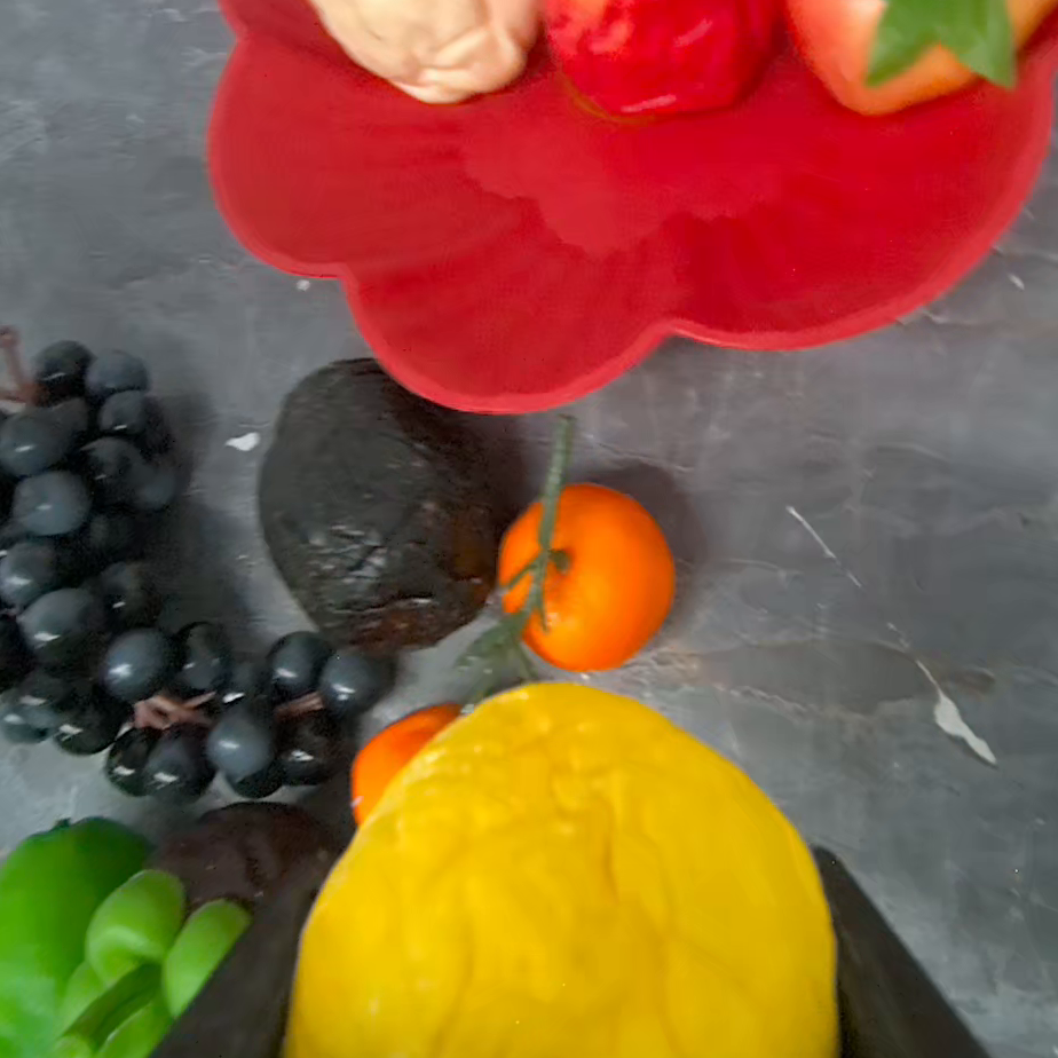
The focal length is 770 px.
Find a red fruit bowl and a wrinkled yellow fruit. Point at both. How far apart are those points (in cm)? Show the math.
Red fruit bowl: pixel (527, 235), depth ≈ 23.2 cm
Wrinkled yellow fruit: pixel (565, 969), depth ≈ 6.2 cm
Offset in the image plane ≈ 10.1 cm
Depth offset = 23.2 − 6.2 = 17.0 cm
Total distance = √(offset in the image plane² + depth offset²) = √(10.1² + 17.0²) = 19.8 cm
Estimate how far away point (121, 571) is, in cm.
21.4
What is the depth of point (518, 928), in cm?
6.5
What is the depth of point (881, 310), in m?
0.15
